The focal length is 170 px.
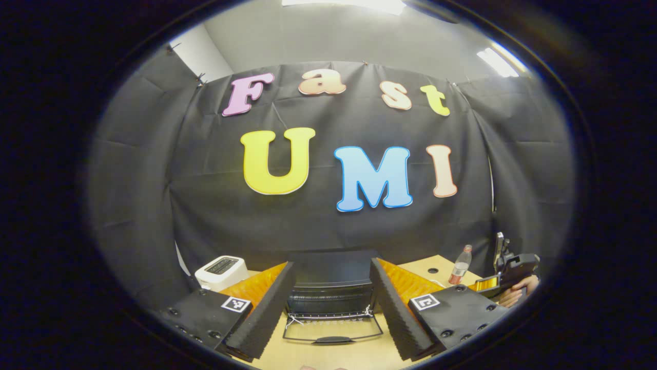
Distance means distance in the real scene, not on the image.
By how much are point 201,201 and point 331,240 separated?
0.70 metres

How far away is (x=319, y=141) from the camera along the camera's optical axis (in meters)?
0.71

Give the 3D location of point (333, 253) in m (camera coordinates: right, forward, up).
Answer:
(0.016, 0.581, -0.276)

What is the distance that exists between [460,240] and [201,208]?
152.5cm

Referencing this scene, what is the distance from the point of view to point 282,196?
69.4cm

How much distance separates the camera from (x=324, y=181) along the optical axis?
708mm

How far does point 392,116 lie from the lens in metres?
0.73

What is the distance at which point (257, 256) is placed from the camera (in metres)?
0.69

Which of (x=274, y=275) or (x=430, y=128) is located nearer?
(x=274, y=275)

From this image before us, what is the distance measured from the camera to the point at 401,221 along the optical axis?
2.368ft

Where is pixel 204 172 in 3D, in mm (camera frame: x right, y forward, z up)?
(-644, 667, 97)

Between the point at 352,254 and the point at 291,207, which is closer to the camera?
the point at 352,254

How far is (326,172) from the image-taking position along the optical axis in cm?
71.0

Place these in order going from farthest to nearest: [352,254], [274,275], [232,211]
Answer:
[232,211] → [352,254] → [274,275]

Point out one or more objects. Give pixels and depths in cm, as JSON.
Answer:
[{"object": "black electric oven", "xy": [328, 270], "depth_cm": 45.2}, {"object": "white toaster", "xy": [221, 270], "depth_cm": 43.5}]

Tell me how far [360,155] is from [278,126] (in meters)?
0.41

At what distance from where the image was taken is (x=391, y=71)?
2.447ft

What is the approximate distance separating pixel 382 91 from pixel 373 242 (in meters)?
0.92
